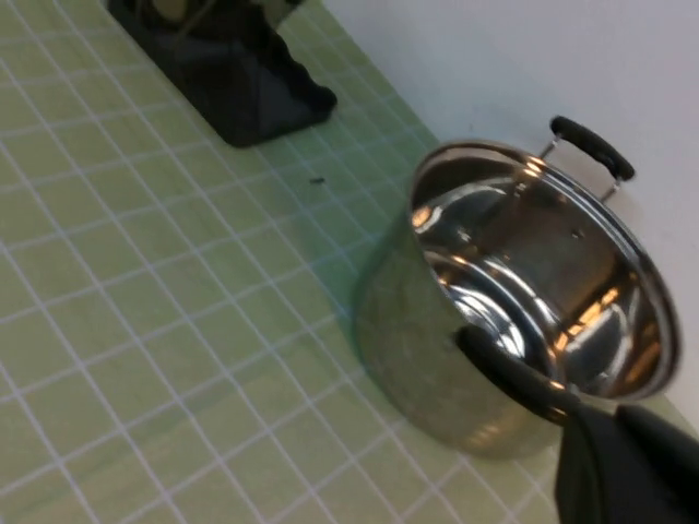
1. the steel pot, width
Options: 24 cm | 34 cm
24 cm
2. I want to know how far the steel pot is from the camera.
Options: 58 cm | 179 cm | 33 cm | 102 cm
58 cm
